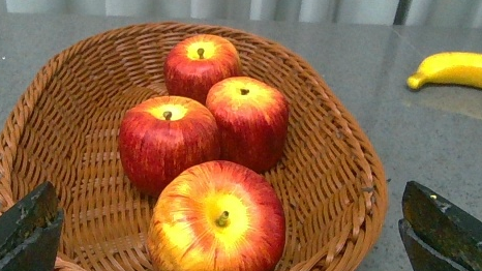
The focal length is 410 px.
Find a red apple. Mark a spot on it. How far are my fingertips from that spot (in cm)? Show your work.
Where the fingertips would meet: at (221, 188), depth ≈ 10.2 cm
Red apple: at (169, 133), depth ≈ 26.0 cm
Forward = object depth - fingertip depth = 26.0 - 10.2 = 15.8 cm
Right of the fingertips ≈ -1.9 cm
Down from the fingertips ≈ -0.1 cm
Straight-line distance = sqrt(forward^2 + right^2 + down^2) = sqrt(15.8^2 + (-1.9)^2 + (-0.1)^2) = 15.9 cm
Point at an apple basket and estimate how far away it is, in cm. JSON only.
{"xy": [58, 136], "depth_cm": 32.4}
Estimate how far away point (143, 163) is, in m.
0.266
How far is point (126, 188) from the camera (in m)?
0.302
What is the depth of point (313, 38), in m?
0.620
